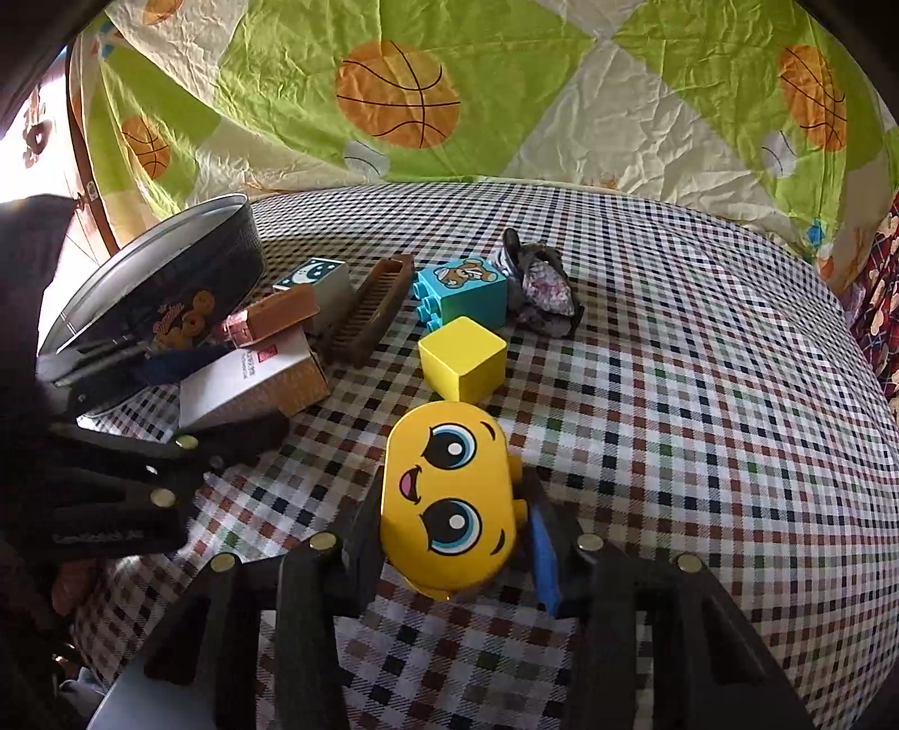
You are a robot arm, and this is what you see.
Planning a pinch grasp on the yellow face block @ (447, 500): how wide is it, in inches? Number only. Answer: 1.5
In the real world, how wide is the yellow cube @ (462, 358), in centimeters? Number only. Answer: 3.8
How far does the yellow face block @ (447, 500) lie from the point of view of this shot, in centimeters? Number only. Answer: 9.3
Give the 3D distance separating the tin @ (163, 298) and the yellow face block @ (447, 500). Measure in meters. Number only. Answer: 0.219
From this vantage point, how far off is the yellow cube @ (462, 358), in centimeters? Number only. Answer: 14.2
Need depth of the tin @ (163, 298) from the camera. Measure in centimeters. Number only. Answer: 16.1
